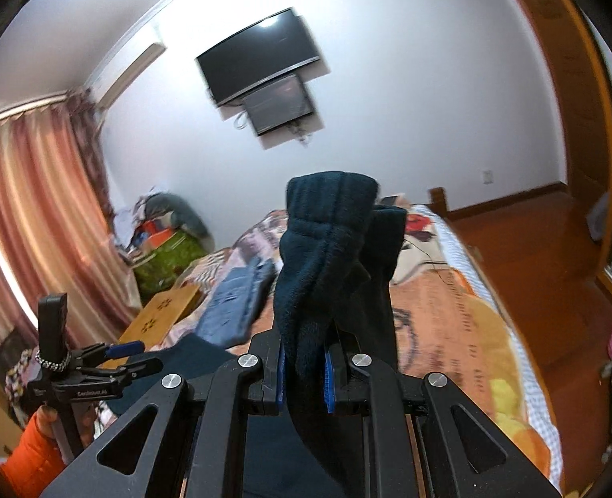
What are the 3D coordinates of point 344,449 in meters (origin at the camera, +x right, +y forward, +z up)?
(0.019, 0.089, -0.096)

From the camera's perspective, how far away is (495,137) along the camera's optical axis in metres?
1.192

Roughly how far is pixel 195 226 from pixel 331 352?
1873 millimetres

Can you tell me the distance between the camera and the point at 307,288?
3.19 inches

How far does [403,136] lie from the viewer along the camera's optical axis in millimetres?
1343

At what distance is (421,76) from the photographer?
111.7 centimetres

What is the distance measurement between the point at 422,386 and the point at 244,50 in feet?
5.536

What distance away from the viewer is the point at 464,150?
1.300 m

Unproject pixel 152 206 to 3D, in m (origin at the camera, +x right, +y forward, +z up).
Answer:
(-1.164, 1.596, 0.325)

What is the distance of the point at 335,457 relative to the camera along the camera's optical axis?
0.088m

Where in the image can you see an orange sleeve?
(31,459)

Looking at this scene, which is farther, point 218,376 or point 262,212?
point 262,212

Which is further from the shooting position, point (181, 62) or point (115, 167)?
point (115, 167)

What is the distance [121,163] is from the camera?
1.664 m

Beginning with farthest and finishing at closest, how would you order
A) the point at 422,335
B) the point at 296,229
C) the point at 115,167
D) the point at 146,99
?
the point at 115,167, the point at 146,99, the point at 422,335, the point at 296,229

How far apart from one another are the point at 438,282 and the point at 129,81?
2.371 metres

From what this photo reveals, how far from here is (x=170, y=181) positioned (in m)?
1.700

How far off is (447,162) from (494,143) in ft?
1.418
